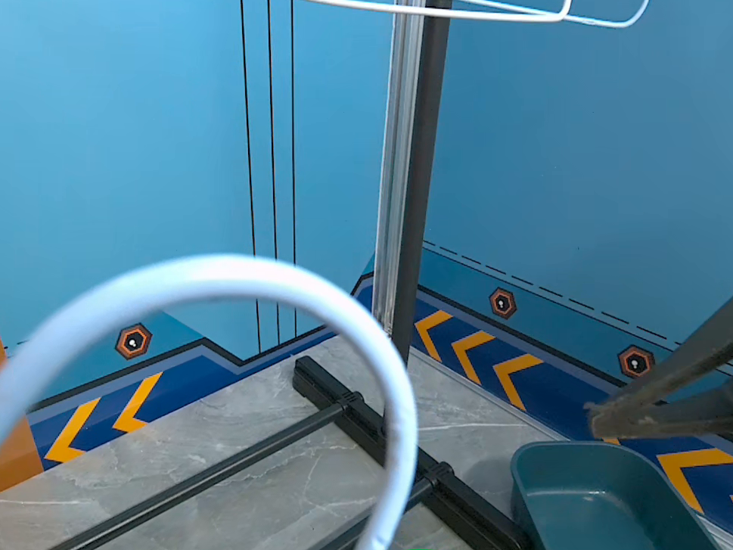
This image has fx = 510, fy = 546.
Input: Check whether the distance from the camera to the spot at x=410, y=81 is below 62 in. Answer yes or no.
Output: Yes
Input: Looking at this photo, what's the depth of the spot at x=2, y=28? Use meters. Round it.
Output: It's 0.45 m away.
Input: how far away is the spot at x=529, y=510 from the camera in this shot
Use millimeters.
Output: Looks like 493 mm.
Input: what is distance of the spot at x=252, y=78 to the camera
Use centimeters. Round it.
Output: Roughly 64 cm.
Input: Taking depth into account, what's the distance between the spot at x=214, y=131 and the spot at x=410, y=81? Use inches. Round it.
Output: Around 13 in, point to point.
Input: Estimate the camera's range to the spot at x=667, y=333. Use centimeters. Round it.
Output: The spot at x=667, y=333 sits about 64 cm away.
